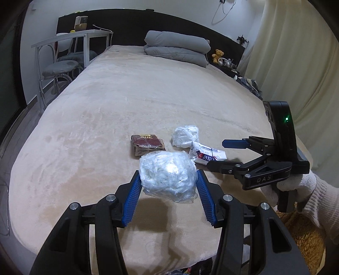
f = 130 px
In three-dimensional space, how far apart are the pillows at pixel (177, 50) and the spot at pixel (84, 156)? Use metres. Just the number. 1.290
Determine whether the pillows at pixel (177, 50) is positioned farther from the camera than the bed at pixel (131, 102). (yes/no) yes
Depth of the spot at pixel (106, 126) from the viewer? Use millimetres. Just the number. 257
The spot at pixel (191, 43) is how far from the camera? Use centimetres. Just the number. 103.9
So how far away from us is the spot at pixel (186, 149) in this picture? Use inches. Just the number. 10.8
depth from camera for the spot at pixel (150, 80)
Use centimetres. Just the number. 49.0
